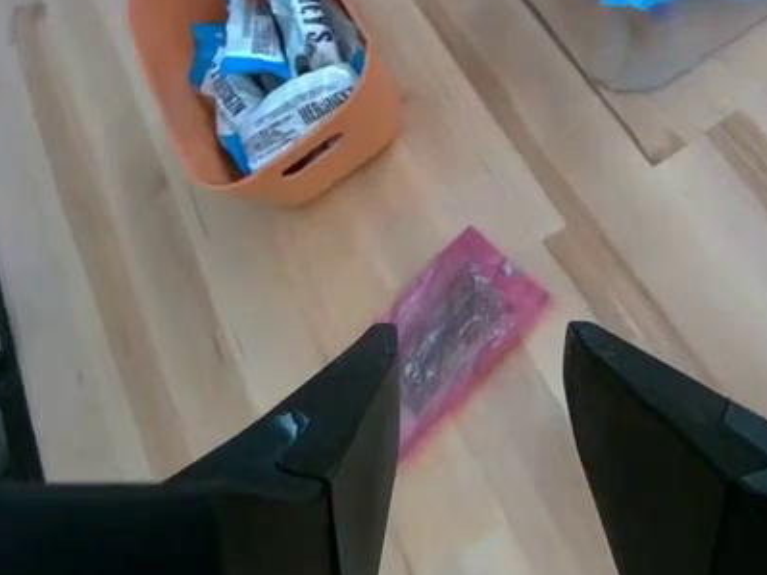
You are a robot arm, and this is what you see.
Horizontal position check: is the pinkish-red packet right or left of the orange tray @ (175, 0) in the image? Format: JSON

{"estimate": "right"}

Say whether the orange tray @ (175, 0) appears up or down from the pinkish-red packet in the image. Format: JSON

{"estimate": "up"}

